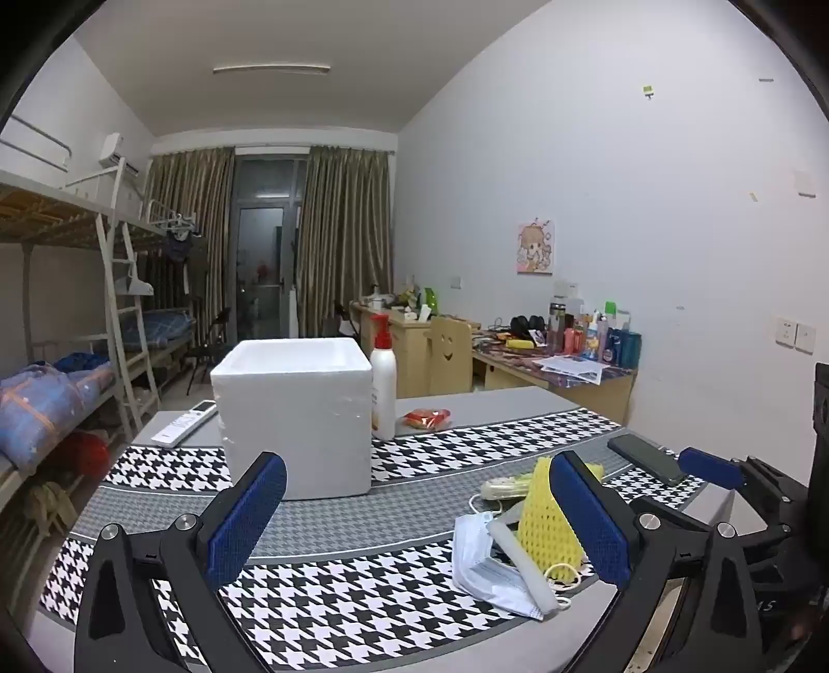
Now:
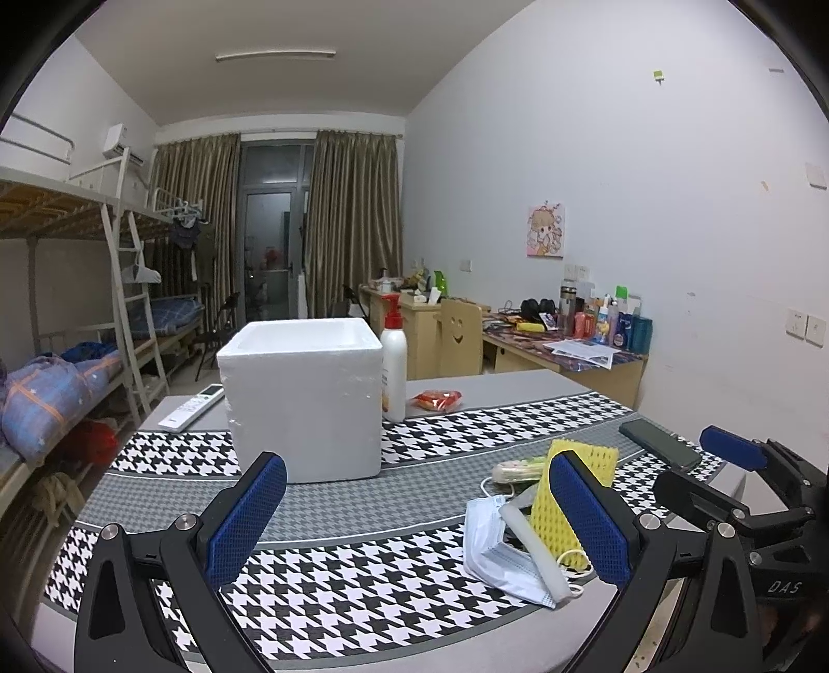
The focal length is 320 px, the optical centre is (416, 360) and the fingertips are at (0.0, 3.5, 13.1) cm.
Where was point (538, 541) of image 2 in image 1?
[525, 556]
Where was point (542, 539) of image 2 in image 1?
[529, 554]
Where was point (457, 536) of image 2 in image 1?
[446, 551]
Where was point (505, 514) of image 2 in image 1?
[493, 530]
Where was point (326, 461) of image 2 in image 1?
[318, 477]
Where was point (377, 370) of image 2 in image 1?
[367, 390]
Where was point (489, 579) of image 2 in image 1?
[478, 592]
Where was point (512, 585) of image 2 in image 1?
[500, 598]
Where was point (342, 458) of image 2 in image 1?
[334, 474]
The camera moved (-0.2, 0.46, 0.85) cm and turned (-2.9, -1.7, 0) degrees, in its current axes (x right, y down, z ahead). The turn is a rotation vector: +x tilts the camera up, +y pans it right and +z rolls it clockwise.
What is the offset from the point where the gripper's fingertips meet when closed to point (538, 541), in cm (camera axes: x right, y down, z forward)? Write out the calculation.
In image 1: (525, 556)
Lens distortion: too large to triangulate
Depth ~ 23.1 cm
Right of the camera ~ 10.6 cm
Down from the camera ~ 15.8 cm
From the fingertips = (right, down, depth) - fingertips = (10.6, 15.8, 23.1) - (0.0, 3.5, 13.1) = (10.6, 12.3, 10.0) cm
Would closing now pinch that exact spot? no
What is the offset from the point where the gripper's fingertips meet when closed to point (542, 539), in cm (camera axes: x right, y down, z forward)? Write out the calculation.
In image 1: (529, 554)
Lens distortion: too large to triangulate
Depth ~ 24.3 cm
Right of the camera ~ 11.5 cm
Down from the camera ~ 16.4 cm
From the fingertips = (right, down, depth) - fingertips = (11.5, 16.4, 24.3) - (0.0, 3.5, 13.1) = (11.5, 12.9, 11.2) cm
Would closing now pinch that exact spot? no
